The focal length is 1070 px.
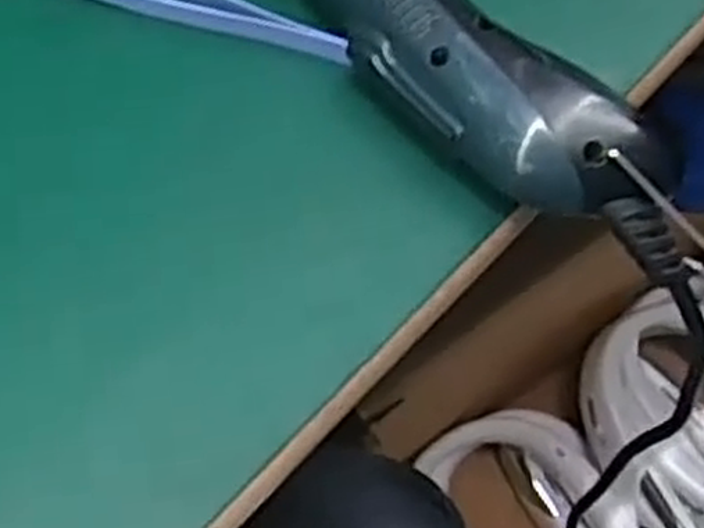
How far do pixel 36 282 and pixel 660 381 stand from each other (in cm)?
85.2

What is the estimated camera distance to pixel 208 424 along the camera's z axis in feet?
1.123

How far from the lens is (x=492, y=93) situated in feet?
1.006

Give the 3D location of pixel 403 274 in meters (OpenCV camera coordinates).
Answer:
(0.015, 0.003, 0.336)

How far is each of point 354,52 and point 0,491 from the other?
17.6 cm

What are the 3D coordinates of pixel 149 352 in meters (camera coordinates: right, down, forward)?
(-0.066, 0.029, 0.346)

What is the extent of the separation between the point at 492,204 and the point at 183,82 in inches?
4.34

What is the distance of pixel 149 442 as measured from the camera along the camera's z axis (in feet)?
1.119

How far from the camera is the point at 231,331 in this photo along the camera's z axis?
0.347 m

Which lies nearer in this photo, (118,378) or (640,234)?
(640,234)

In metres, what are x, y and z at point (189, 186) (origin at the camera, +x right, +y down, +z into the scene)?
(-0.054, -0.026, 0.350)

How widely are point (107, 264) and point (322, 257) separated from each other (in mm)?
71

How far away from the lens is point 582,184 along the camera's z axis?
30.2 cm

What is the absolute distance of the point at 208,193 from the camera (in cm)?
35.0

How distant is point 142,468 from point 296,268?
80 mm

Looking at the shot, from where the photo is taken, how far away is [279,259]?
1.138 feet

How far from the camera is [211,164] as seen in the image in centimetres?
35.1

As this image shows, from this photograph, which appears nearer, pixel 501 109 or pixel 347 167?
pixel 501 109

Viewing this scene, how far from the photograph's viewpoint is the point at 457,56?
0.310 m

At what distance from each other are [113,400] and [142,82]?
0.105 metres
